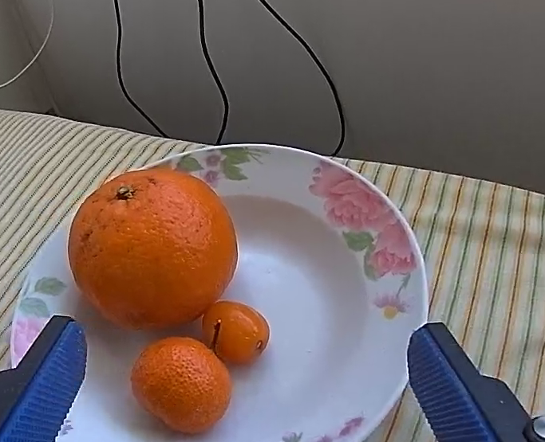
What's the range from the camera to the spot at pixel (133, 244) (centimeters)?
18.1
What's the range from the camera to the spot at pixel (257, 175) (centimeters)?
25.0
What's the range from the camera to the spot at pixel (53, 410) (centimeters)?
8.7
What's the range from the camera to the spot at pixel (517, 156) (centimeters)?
40.8
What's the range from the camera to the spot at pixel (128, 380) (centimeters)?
19.6
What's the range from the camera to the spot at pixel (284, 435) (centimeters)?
16.4
